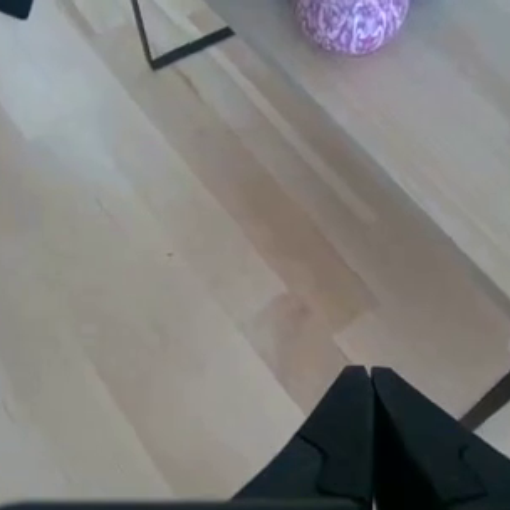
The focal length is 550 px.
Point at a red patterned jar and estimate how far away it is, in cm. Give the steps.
Position in the image: (351, 26)
Opposite edges: (302, 27), (400, 27)
Span in pixels = 400 − 302 = 98 px
Real span ≈ 5.2 cm
Distance = focal length × real span ÷ span in pixels = 550 × 5.2 ÷ 98 = 29.2 cm
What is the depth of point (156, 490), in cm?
33.1
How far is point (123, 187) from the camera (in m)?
0.43
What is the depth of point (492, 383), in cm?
37.3
